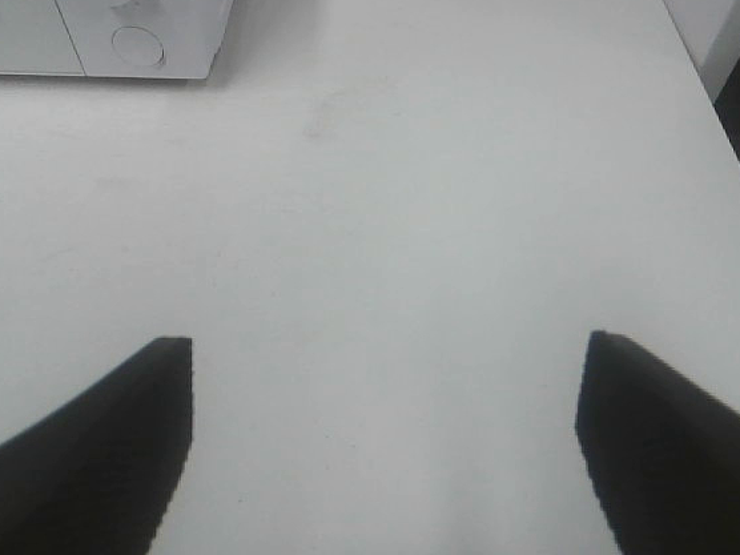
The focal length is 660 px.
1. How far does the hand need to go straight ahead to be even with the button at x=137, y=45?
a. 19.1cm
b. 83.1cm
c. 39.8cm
c. 39.8cm
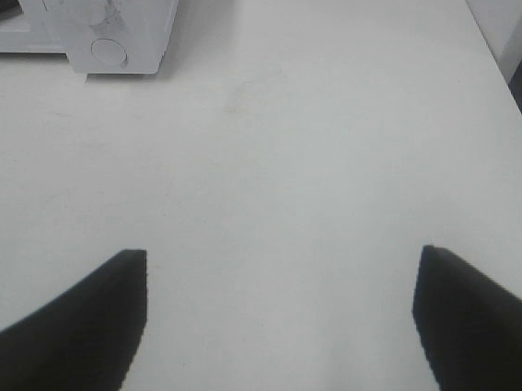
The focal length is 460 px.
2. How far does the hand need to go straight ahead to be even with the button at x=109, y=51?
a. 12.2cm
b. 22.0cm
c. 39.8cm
c. 39.8cm
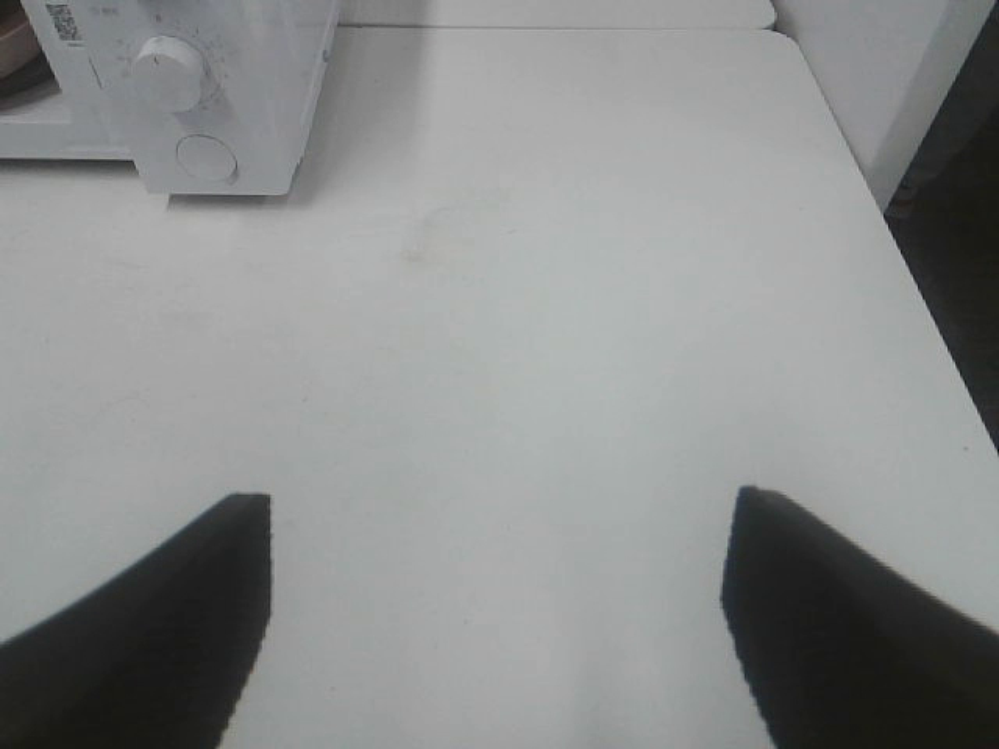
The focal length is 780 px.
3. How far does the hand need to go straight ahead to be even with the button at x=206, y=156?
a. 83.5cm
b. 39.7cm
b. 39.7cm
